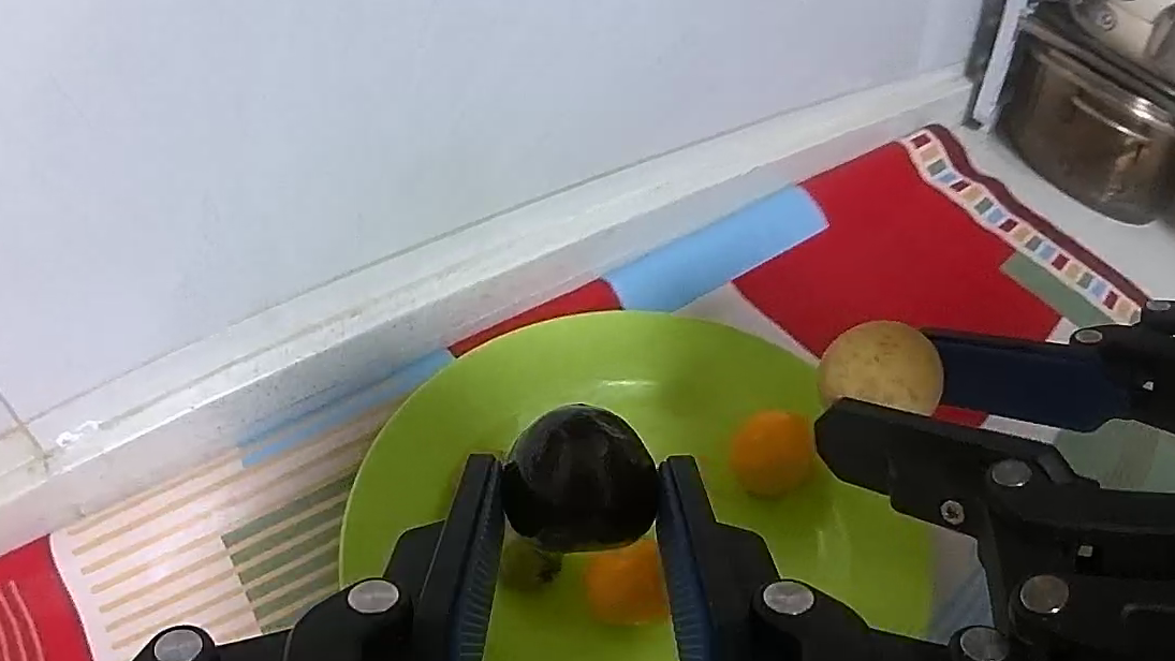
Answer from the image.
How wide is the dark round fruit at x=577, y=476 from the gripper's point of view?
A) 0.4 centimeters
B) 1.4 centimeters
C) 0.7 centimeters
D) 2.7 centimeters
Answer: D
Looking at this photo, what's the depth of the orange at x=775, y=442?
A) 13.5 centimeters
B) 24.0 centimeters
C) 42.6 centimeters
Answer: B
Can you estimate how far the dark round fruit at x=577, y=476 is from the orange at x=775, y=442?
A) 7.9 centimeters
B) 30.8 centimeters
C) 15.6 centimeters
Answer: C
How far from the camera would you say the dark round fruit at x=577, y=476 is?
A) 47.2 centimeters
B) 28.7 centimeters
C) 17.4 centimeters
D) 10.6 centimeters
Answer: D
